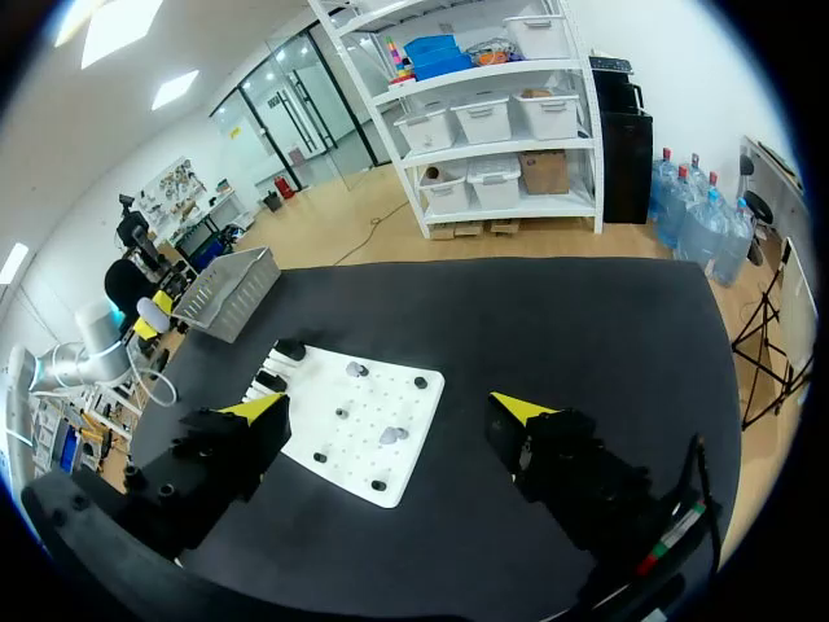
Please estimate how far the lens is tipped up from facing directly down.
44°
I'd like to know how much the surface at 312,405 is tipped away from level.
0°
